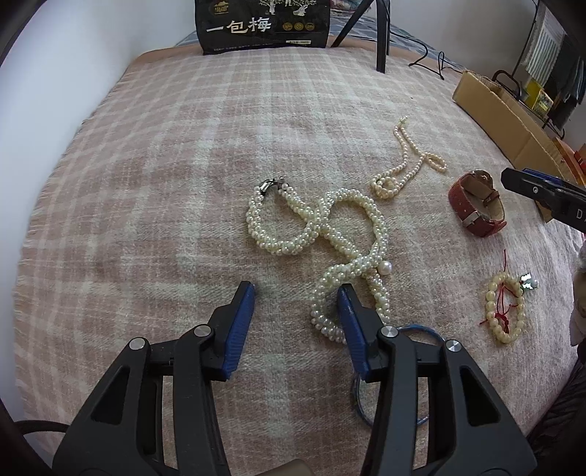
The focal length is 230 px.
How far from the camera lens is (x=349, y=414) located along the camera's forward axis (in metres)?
0.090

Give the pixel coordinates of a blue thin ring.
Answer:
(357, 399)

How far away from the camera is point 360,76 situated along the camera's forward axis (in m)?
0.253

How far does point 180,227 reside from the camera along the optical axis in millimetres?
133

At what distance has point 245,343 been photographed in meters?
0.107

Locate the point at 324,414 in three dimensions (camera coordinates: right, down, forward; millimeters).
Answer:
(17, 98, 90)

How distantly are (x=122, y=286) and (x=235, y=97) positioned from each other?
0.682ft

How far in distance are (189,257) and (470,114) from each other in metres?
0.410

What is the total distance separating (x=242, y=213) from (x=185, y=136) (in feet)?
0.339

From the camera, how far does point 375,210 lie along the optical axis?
144 millimetres

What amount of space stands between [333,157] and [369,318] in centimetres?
12.3

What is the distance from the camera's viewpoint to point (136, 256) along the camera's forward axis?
4.82 inches

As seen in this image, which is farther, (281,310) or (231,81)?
(231,81)

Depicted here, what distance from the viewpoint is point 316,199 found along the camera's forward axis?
0.148m

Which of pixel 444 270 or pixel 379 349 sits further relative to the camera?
pixel 444 270

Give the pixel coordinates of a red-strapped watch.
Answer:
[476,205]

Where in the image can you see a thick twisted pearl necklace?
(329,234)

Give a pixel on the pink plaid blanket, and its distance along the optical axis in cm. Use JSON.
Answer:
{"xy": [164, 165], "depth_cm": 15.6}

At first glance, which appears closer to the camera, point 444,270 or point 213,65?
point 444,270

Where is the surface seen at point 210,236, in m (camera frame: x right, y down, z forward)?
(-0.051, 0.003, 0.132)

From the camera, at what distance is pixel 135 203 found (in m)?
0.140

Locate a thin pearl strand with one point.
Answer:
[406,161]
